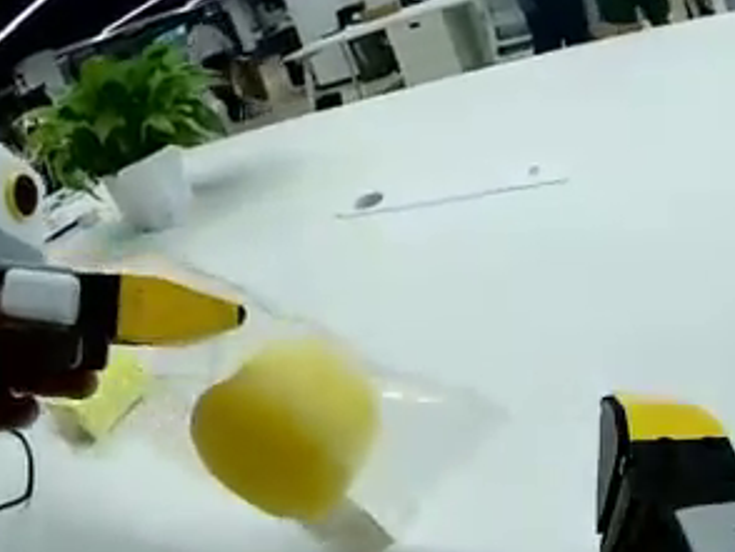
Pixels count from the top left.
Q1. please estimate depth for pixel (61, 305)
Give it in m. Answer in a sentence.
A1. From where the picture was taken, pixel (61, 305) is about 0.187 m away.

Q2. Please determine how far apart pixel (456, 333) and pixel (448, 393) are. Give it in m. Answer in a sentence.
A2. Measured in 3D, the distance from pixel (456, 333) to pixel (448, 393) is 0.062 m.

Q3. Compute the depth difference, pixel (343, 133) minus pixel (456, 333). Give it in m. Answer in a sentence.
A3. Measured from the camera, pixel (343, 133) sits behind pixel (456, 333) by 0.597 m.

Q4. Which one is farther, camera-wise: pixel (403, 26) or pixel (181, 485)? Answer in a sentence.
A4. Comparing pixel (403, 26) with pixel (181, 485), the object at greater depth is pixel (403, 26).

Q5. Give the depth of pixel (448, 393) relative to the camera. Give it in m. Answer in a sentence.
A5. The range from the camera to pixel (448, 393) is 0.340 m.

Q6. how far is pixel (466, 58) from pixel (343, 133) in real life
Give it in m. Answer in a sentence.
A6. In the real scene, pixel (343, 133) and pixel (466, 58) are separated by 2.314 m, point to point.

